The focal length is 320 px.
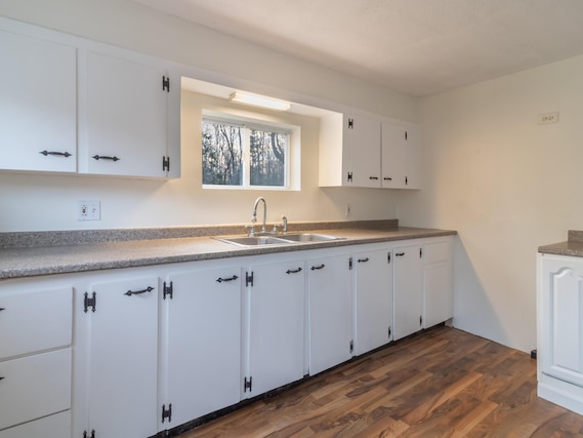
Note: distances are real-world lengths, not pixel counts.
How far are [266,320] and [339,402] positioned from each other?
0.67m

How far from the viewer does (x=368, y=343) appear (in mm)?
2487

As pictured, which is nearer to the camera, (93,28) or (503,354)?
(93,28)

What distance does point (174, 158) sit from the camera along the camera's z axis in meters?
1.88

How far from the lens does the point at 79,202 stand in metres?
1.80

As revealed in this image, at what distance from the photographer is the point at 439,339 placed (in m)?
2.98

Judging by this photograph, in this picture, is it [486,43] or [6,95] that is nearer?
[6,95]

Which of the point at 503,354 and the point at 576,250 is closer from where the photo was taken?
the point at 576,250

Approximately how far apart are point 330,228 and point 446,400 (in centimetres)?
157

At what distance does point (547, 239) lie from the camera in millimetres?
2641

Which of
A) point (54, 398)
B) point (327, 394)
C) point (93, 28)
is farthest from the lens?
point (327, 394)

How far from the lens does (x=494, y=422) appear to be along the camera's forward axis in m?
1.83

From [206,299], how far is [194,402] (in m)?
0.53

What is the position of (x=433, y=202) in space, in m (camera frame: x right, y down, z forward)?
(1.45, -0.17, 3.37)

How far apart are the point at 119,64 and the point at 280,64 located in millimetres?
1183

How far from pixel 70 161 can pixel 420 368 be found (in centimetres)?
260

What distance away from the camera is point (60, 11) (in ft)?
5.31

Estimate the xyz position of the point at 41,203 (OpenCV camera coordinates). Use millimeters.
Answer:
(-1359, -84, 1699)

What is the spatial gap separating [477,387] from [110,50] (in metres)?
2.99

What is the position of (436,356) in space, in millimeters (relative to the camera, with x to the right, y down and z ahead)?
(1148, 1088, 2620)

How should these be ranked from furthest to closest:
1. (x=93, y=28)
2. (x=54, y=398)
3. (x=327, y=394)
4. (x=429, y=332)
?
(x=429, y=332)
(x=327, y=394)
(x=93, y=28)
(x=54, y=398)

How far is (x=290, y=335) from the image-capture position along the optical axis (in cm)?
199

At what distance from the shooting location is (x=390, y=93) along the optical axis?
3.29 metres
